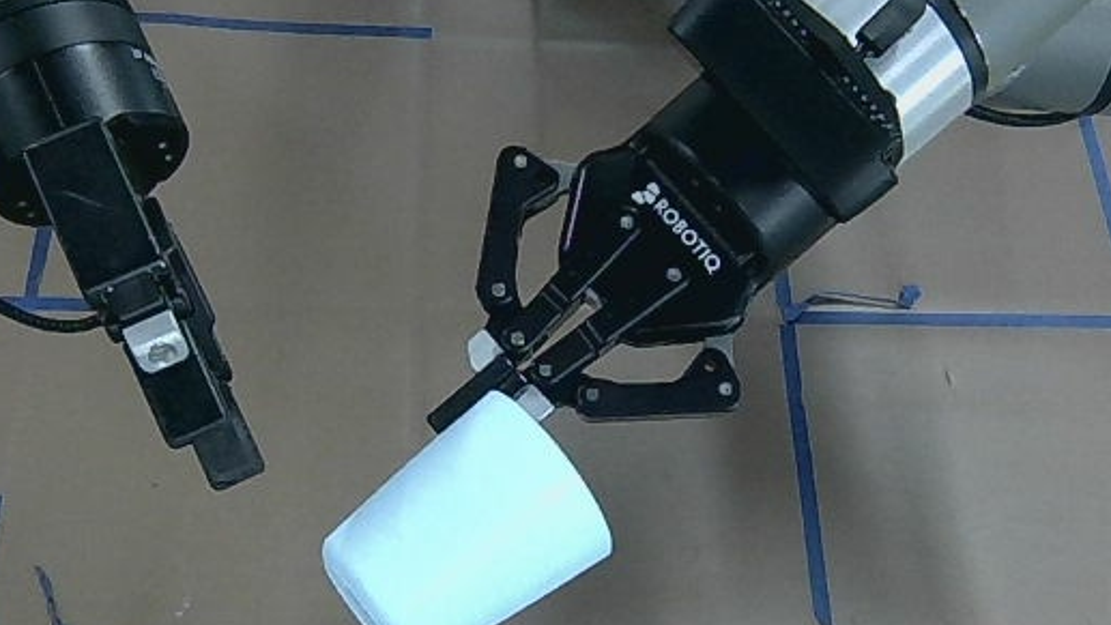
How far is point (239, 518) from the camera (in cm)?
89.4
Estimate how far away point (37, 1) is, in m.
0.52
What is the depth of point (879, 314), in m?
0.99
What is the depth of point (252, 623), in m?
0.86
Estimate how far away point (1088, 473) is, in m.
0.94
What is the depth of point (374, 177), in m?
1.02
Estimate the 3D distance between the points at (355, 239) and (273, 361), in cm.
10.6
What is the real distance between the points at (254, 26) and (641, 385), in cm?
65.7
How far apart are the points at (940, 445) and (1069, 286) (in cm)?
16.0
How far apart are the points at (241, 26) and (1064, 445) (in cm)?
64.0
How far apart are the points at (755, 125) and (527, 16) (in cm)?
62.0
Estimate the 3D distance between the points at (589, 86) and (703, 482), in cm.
33.1
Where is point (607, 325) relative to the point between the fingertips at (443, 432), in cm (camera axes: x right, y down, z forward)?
6.0, -3.9, -1.6
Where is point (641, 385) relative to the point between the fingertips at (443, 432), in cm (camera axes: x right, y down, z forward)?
7.2, -1.7, -1.3
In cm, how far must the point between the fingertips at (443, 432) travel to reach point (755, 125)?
15.7
